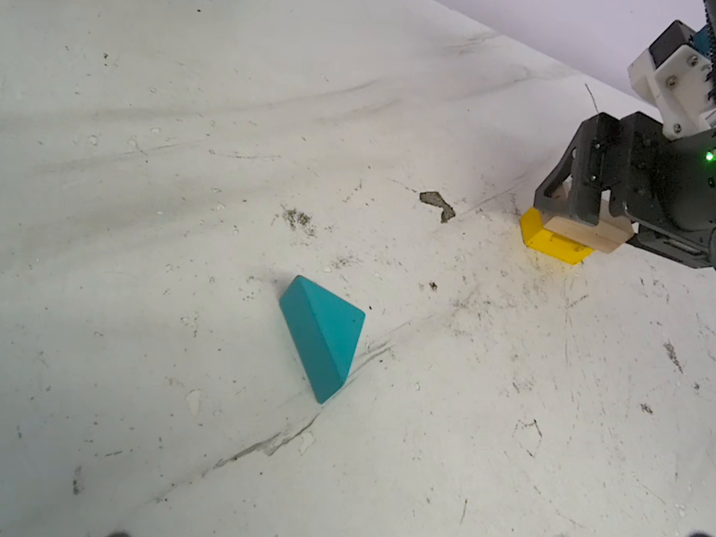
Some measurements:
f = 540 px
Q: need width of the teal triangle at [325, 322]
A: A gripper closing on the teal triangle at [325, 322] needs an opening of about 37 millimeters.
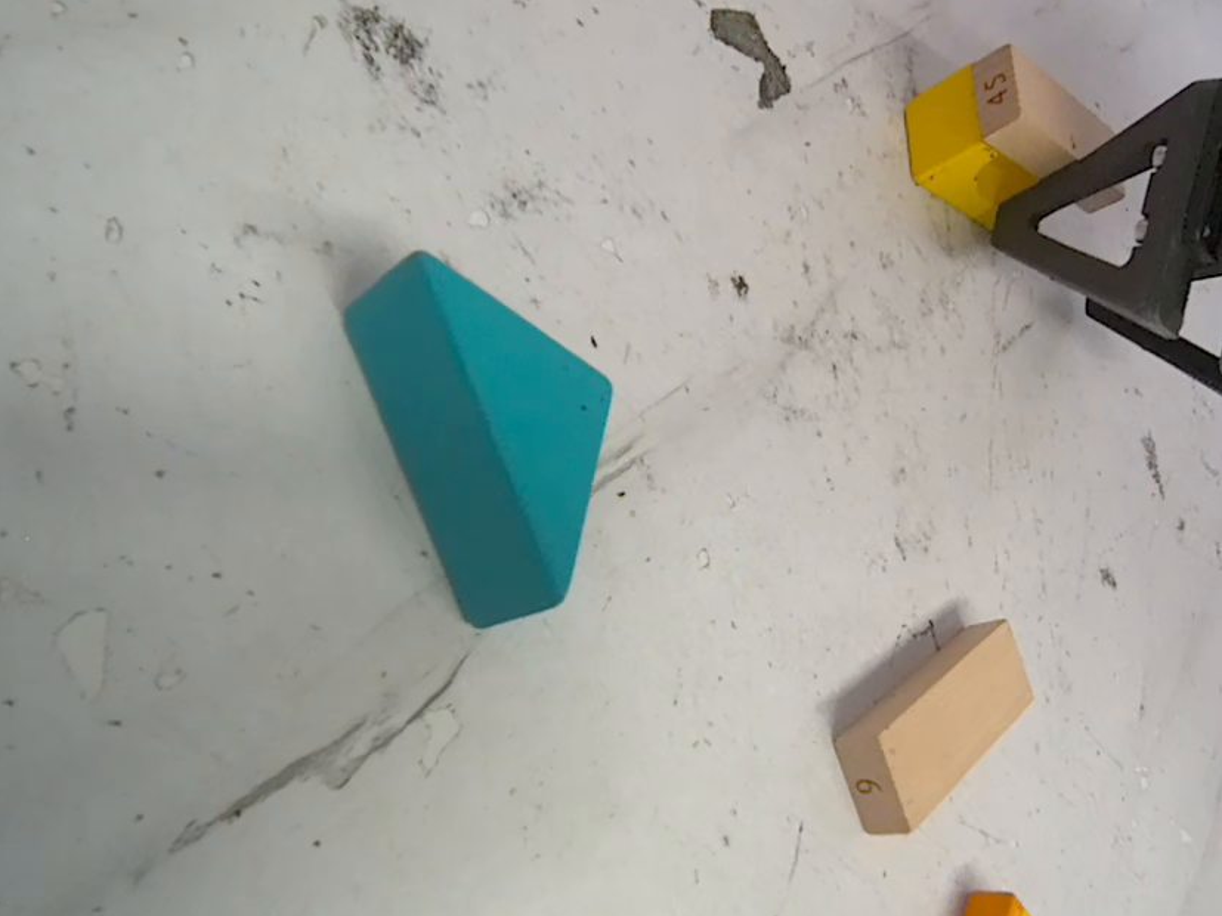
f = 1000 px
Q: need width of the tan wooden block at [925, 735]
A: A gripper closing on the tan wooden block at [925, 735] needs an opening of about 30 millimeters.
